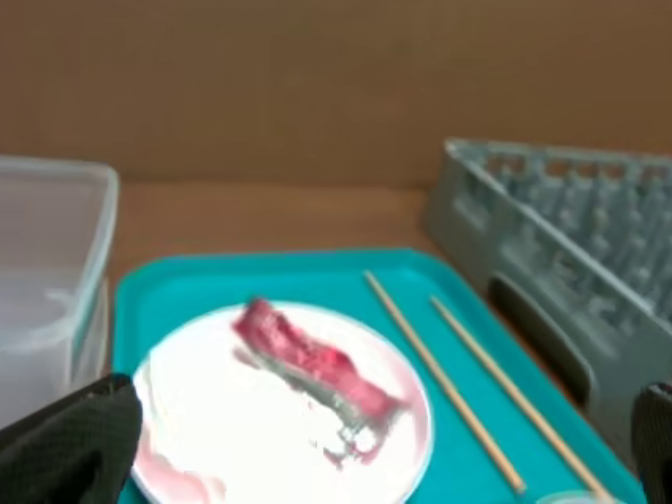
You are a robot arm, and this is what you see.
I need the approach-axis distance from the fingertips to the white plate at (230,454). Roughly is fine.
=> About 14 centimeters
how far should the hand go to the side and up or down to be in front of the white plate at (230,454)
Roughly is fine.
=> Left: 9 centimeters, down: 18 centimeters
